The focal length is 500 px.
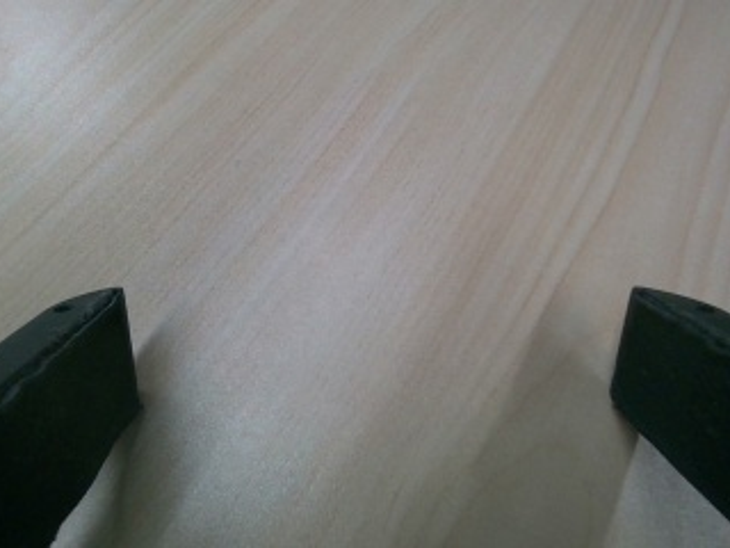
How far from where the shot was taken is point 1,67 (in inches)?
5.30

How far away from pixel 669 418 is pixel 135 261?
0.106m

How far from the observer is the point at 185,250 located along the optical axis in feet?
0.373

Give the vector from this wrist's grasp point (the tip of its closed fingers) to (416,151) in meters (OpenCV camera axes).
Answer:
(0.013, -0.040, 0.019)

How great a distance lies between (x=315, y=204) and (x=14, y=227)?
7.3 centimetres

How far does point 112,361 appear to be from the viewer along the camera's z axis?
0.077 metres

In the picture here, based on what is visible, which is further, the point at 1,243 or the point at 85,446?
the point at 1,243

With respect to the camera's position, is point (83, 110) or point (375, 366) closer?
point (375, 366)

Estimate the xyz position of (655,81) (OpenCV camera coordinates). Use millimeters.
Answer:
(85, -57, 153)

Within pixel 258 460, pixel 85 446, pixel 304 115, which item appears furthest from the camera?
pixel 304 115

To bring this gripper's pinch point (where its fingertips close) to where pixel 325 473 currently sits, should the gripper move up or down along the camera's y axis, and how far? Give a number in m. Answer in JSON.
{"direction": "down", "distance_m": 0.031}

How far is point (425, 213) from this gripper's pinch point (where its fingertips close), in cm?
2.9

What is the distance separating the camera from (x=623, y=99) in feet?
0.486

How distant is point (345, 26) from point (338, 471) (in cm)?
12.9

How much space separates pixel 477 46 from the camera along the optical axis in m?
0.154

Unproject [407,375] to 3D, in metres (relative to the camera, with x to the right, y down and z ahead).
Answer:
(0.009, 0.021, 0.105)

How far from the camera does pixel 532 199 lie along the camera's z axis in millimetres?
129

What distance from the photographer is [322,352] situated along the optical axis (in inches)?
4.16

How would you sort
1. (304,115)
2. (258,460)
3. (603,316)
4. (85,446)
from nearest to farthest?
(85,446) → (258,460) → (603,316) → (304,115)

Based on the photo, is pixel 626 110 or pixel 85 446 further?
pixel 626 110

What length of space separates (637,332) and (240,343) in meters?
0.073

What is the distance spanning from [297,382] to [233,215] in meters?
0.044

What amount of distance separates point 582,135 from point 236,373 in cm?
11.1

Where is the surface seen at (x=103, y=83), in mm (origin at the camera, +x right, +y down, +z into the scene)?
(-75, -54, 135)

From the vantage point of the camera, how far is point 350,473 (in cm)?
9.5

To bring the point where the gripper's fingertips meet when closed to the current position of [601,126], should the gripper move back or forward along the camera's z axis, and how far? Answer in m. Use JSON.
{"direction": "forward", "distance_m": 0.028}

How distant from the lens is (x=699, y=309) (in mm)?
75
